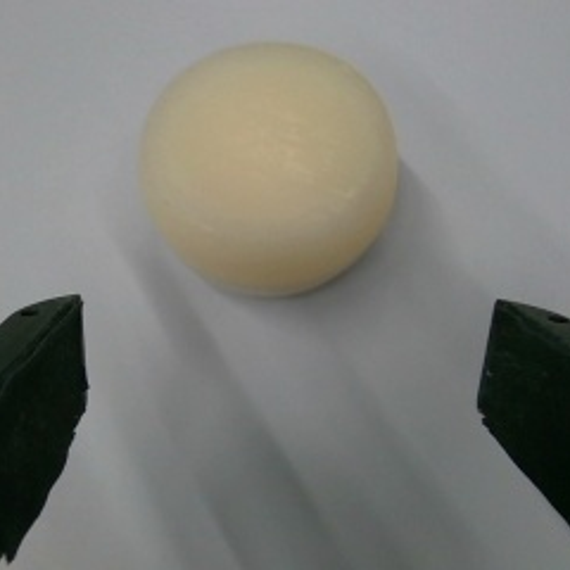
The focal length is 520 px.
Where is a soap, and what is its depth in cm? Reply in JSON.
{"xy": [276, 222], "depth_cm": 12.1}
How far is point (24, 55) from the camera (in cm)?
18.4
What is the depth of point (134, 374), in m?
0.14
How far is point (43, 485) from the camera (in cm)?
7.5
